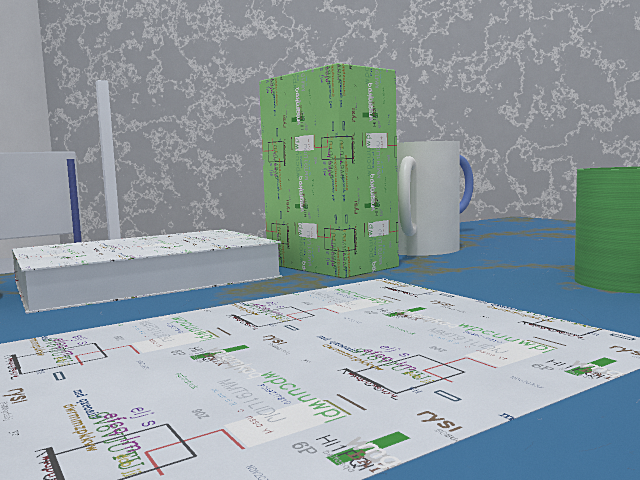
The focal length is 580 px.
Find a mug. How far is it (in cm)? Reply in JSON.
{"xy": [428, 197], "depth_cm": 51.7}
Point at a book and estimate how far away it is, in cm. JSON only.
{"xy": [139, 267], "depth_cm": 39.0}
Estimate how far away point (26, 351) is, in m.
0.280
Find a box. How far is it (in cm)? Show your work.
Pixel: (331, 169)
Opposite edges: (327, 65), (331, 275)
Span in pixels = sqrt((331 - 327)**2 + (275 - 65)**2) = 210 px
Real span ~ 15.5 cm
Distance from the camera = focal length * real span / span in pixels = 580 * 15.5 / 210 = 42.8 cm
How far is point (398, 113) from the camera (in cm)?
382.9
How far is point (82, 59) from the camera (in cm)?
425.8
